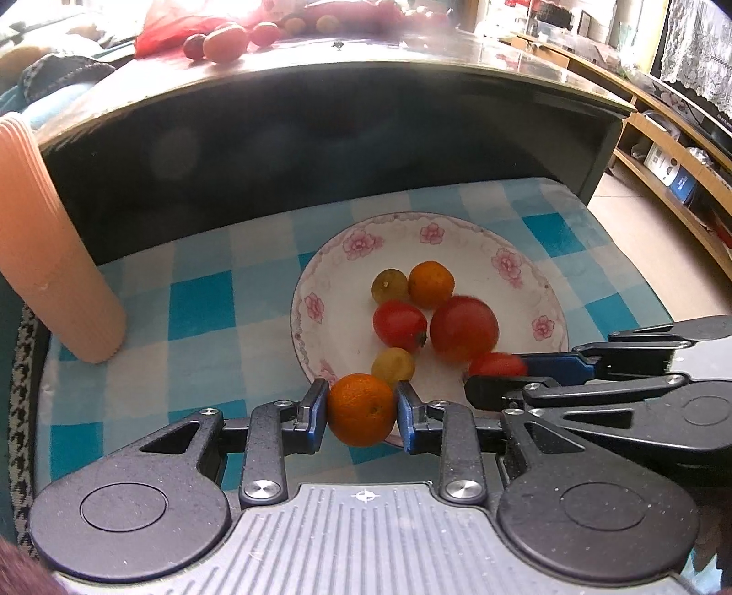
> Depth ordering question: the spot at (x=166, y=311) in front of the spot at (x=186, y=129) relative to the camera?
1. No
2. Yes
1
> What is the depth value of the spot at (x=546, y=329)?
1. 336mm
2. 213mm
2
> How far off is the spot at (x=176, y=191) from whoever took this picture?
1. 388mm
2. 237mm
2
> Find the depth of the spot at (x=501, y=262).
1. 157mm
2. 250mm
3. 99mm
4. 398mm
2
